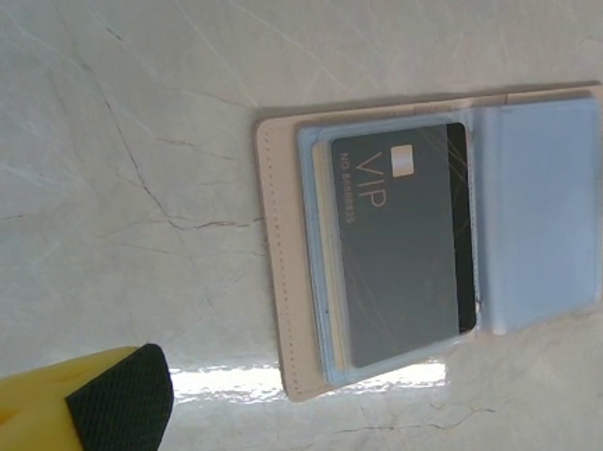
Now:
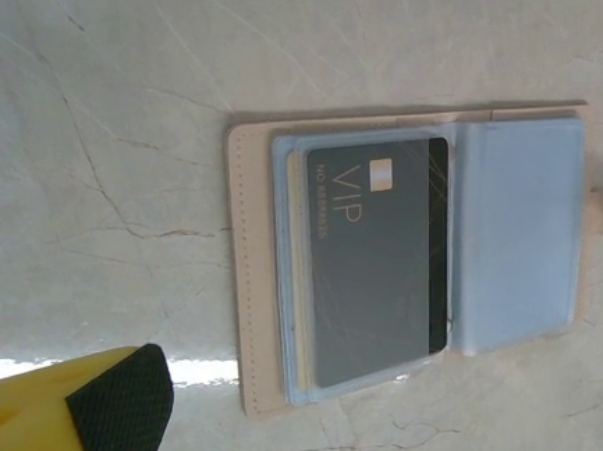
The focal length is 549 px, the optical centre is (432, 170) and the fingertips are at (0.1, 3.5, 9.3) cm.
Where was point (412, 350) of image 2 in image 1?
[443, 330]
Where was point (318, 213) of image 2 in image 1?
[344, 200]
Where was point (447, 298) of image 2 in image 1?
[474, 280]
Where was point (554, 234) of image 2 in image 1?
[576, 214]
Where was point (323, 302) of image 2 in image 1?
[354, 285]
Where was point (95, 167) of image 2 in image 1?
[137, 165]
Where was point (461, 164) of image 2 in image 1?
[480, 148]
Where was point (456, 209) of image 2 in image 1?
[477, 192]
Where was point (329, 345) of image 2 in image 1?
[362, 327]
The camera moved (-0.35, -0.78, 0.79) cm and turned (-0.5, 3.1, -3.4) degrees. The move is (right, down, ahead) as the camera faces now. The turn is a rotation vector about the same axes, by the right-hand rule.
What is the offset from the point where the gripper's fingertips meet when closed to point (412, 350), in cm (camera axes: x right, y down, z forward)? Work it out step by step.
Match in image 1: (443, 330)
Lens distortion: small
Corrected for the turn = (443, 330) rotated by (0.5, -3.1, 3.4) degrees = (404, 324)
Parallax in y = 324 - 350 = -26 px
Pixels from centre = 324 - 170 = 154 px
Depth = (focal length * move down - pixels from centre * move ahead) / parallax = (549 * (-0.78) - 154 * 0.79) / (-26) = (-428.22 - 121.66) / (-26) = -549.88 / (-26) = 21.1 cm
Right of the camera = (x - centre x) * depth / focal length = (412 - 432) * 21.1 / 549 = -0.8 cm
Down from the camera = (y - centre y) * depth / focal length = (350 - 170) * 21.1 / 549 = 6.9 cm
Offset = (right, down, depth) - fingertips = (-0.8, 6.9, 21.1) - (0.1, 3.5, 9.3) = (-0.9, 3.4, 11.8) cm
Is that point where the fingertips would close? no
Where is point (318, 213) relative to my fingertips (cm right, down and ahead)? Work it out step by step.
Match in image 1: (344, 200)
Lens distortion: small
Corrected for the turn = (344, 200) rotated by (0.5, -3.1, 3.4) degrees = (312, 189)
Parallax in y = 189 - 213 = -24 px
Pixels from centre = 189 - 170 = 19 px
Depth = (focal length * move down - pixels from centre * move ahead) / parallax = (549 * (-0.78) - 19 * 0.79) / (-24) = (-428.22 - 15.01) / (-24) = -443.23 / (-24) = 18.5 cm
Right of the camera = (x - centre x) * depth / focal length = (318 - 432) * 18.5 / 549 = -3.8 cm
Down from the camera = (y - centre y) * depth / focal length = (213 - 170) * 18.5 / 549 = 1.4 cm
Offset = (right, down, depth) - fingertips = (-3.8, 1.4, 18.5) - (0.1, 3.5, 9.3) = (-3.9, -2.1, 9.2) cm
Is that point where the fingertips would close? no
